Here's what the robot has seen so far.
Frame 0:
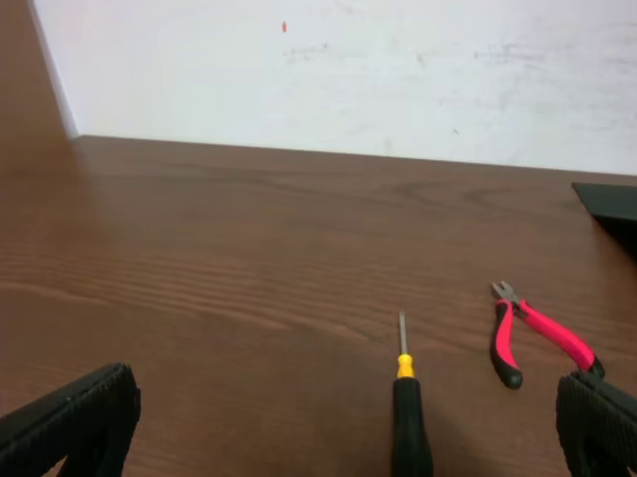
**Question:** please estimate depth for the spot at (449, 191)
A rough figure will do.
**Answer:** Looking through the camera, the spot at (449, 191) is about 0.53 m away.

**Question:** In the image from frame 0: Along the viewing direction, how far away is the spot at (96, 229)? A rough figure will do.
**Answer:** From the lens, the spot at (96, 229) is about 0.48 m away.

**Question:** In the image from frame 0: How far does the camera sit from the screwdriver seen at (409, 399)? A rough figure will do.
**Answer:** The distance from the camera to the screwdriver seen at (409, 399) is 0.27 m.

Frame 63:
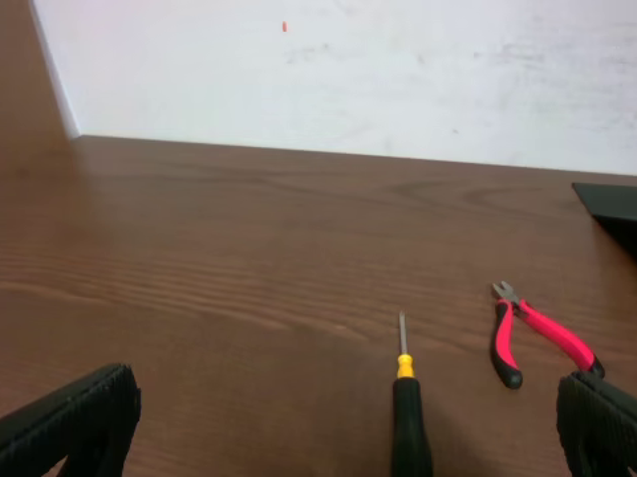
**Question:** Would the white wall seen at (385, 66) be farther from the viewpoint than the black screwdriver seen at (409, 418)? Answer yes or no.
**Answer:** Yes

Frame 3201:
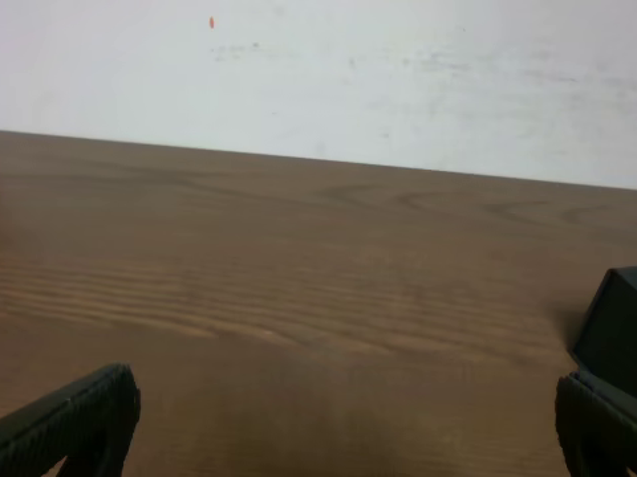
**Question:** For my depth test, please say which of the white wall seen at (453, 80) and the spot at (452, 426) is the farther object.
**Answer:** Between the white wall seen at (453, 80) and the spot at (452, 426), the more distant from the lens is the white wall seen at (453, 80).

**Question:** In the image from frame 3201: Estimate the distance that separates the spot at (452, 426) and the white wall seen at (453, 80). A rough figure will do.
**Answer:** The white wall seen at (453, 80) lies at a distance from the spot at (452, 426) of about 0.43 m.

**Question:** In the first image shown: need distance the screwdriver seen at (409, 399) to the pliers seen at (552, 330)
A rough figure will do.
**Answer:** A string stretched from the screwdriver seen at (409, 399) to the pliers seen at (552, 330) would measure 0.13 m.

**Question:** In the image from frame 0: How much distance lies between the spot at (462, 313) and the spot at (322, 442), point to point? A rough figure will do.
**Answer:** Taking depth into account, the spot at (462, 313) and the spot at (322, 442) are 0.16 m apart.

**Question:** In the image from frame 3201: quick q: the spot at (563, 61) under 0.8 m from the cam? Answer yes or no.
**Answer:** Yes

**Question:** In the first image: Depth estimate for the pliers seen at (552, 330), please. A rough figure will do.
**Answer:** Along the camera's viewing axis, the pliers seen at (552, 330) are 0.31 m out.

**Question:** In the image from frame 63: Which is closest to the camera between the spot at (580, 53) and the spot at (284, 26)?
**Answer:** Of the spot at (580, 53) and the spot at (284, 26), the lower depth value goes to the spot at (580, 53).

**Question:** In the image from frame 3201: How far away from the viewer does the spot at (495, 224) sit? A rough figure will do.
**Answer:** From the look of it, the spot at (495, 224) is 0.48 m from the camera.

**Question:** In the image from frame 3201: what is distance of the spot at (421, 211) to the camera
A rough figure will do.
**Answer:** The spot at (421, 211) lies at roughly 0.50 m from the camera.

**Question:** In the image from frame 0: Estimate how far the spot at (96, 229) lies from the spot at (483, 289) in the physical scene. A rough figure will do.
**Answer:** The actual distance between the spot at (483, 289) and the spot at (96, 229) is close to 0.41 m.

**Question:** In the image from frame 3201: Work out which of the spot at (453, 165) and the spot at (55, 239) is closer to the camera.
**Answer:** Looking at the spot at (453, 165) and the spot at (55, 239), the camera sits closer to the spot at (55, 239).

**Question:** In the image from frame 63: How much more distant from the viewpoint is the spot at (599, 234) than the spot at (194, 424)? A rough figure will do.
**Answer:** From the viewpoint, the spot at (599, 234) is farther than the spot at (194, 424) by approximately 0.15 m.

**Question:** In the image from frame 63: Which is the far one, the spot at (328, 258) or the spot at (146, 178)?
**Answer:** Checking the spot at (328, 258) against the spot at (146, 178), the farther from the camera turns out to be the spot at (146, 178).

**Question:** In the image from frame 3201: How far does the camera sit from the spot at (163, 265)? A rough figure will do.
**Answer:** The photo places the spot at (163, 265) at a depth of 0.40 m.

